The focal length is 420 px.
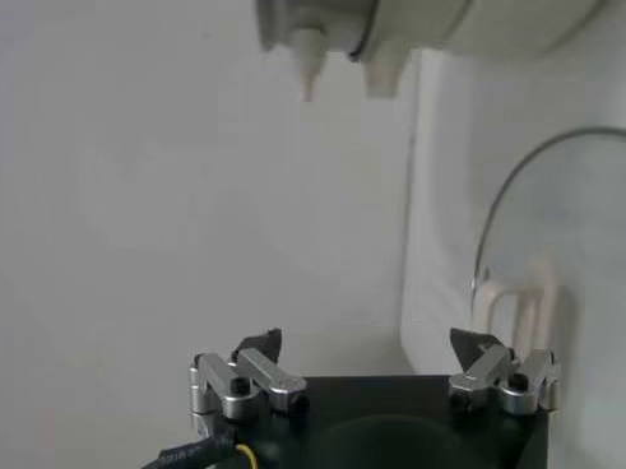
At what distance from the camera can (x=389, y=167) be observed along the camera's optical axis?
2.176ft

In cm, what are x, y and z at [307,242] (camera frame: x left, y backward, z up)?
(0.7, -68.2, -1.3)

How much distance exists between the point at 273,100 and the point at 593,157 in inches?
18.55

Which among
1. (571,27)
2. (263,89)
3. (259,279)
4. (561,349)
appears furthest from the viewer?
(259,279)

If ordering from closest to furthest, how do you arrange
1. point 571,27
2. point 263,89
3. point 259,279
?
point 571,27
point 263,89
point 259,279

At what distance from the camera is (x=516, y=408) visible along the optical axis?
14.3 cm

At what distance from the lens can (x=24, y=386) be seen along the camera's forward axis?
0.71 metres

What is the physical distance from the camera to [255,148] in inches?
25.49

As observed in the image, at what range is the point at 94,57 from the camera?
1.999 ft

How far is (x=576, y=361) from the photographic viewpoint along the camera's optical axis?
0.877ft

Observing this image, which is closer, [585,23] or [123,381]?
[585,23]

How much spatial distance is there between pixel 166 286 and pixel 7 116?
1.063 ft

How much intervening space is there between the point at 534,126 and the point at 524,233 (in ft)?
0.28

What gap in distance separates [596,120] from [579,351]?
0.499 ft

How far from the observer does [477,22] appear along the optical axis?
0.868 ft

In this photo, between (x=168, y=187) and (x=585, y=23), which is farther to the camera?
(x=168, y=187)

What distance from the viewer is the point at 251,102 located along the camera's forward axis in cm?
63.3

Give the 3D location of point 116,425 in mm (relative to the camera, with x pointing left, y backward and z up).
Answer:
(335, -736, -326)

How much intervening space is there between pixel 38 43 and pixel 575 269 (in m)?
0.71

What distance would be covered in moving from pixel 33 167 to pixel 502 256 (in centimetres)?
64.9

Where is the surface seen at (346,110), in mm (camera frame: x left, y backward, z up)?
(-52, -641, 190)

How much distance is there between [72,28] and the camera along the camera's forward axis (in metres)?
0.60

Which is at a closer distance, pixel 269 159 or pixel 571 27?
pixel 571 27
